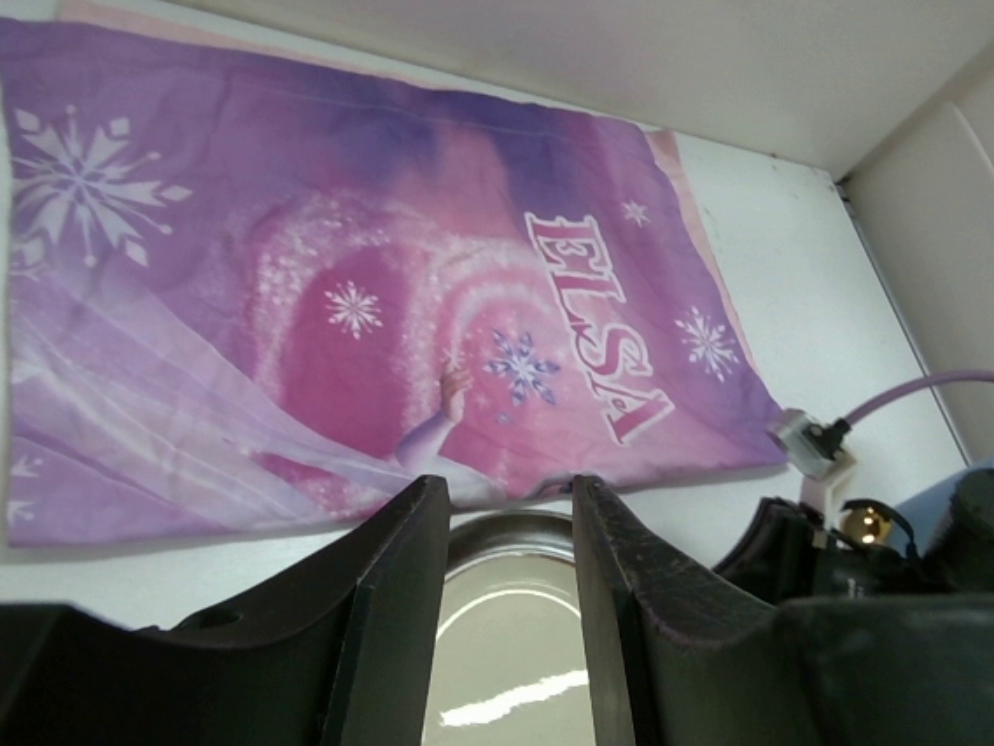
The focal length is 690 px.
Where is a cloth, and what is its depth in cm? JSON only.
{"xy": [308, 288], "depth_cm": 47.2}
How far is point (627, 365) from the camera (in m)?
0.579
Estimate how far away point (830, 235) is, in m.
0.842
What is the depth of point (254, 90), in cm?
52.5
